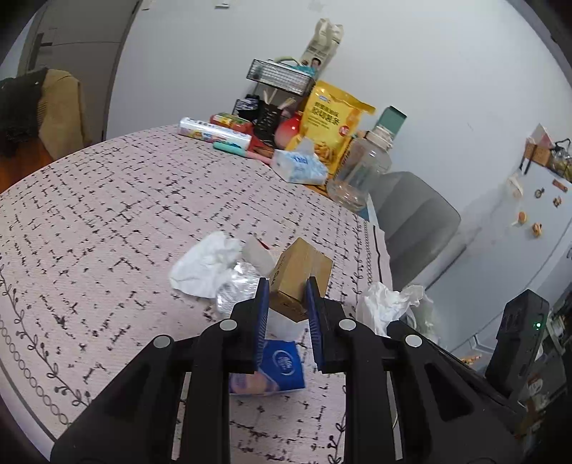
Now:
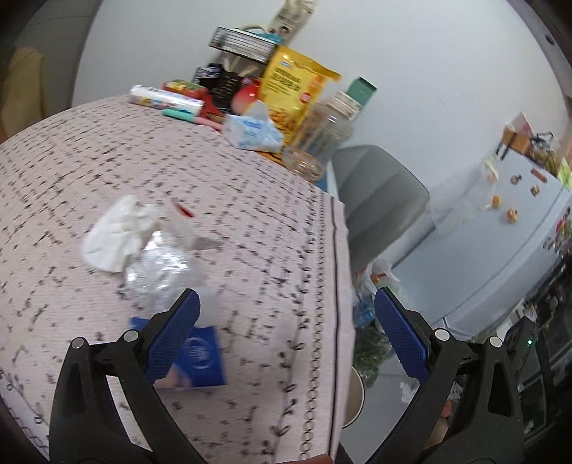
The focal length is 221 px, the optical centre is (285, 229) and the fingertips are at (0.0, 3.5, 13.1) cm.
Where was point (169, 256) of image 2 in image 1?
[254, 284]
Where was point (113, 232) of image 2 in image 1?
[208, 264]
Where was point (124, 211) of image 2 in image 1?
[218, 245]
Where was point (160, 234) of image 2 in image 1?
[241, 264]
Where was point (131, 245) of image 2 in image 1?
[223, 275]
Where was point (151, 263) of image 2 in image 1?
[237, 290]
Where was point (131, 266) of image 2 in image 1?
[220, 293]
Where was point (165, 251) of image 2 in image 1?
[250, 280]
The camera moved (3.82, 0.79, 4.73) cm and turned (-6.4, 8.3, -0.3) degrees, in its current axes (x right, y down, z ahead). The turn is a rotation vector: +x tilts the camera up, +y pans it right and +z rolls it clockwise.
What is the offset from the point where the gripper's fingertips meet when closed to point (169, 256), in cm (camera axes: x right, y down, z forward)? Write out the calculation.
Match in image 1: (254, 284)
Lens distortion: too large to triangulate
Depth by eye ~ 17.6 cm
Right of the camera ~ -10.3 cm
Down from the camera ~ 2.5 cm
Offset = (right, down, depth) - fingertips = (-10.3, 2.5, 17.6) - (0.0, 3.5, 13.1) = (-10.3, -1.0, 4.5) cm
Is that point where the fingertips would close? no
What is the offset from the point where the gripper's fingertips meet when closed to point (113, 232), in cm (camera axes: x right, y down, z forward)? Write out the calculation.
Match in image 1: (208, 264)
Lens distortion: too large to triangulate
Depth by eye ~ 13.3 cm
Right of the camera ~ -13.3 cm
Down from the camera ~ 0.3 cm
Offset = (right, down, depth) - fingertips = (-13.3, 0.3, 13.3) - (0.0, 3.5, 13.1) = (-13.3, -3.2, 0.2) cm
Is that point where the fingertips would close? no
